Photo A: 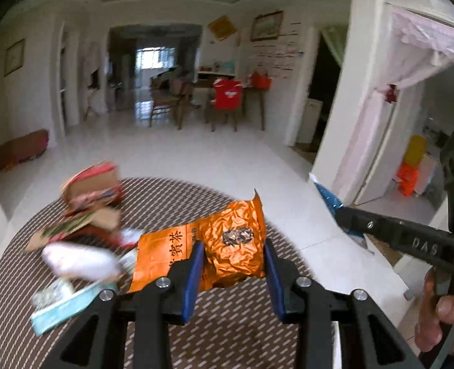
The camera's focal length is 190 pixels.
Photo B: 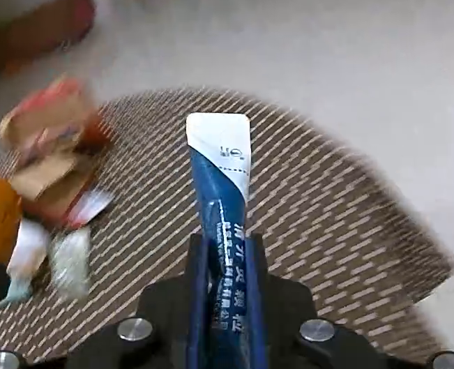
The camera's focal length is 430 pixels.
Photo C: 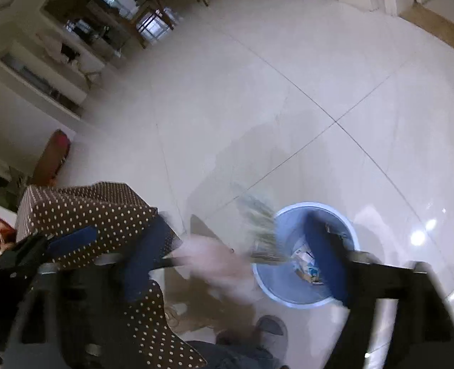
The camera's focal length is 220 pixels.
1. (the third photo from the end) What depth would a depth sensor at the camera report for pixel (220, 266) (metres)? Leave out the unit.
0.10
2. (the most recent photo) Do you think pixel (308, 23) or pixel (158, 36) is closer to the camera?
pixel (308, 23)
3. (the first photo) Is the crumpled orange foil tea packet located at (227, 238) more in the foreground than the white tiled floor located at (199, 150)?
Yes.
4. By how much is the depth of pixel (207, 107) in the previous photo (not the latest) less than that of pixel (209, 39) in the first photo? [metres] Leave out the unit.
2.98
